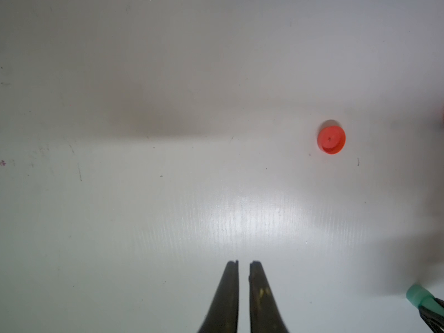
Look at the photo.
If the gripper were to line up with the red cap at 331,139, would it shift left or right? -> right
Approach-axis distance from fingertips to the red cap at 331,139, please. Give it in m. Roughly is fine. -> 0.12
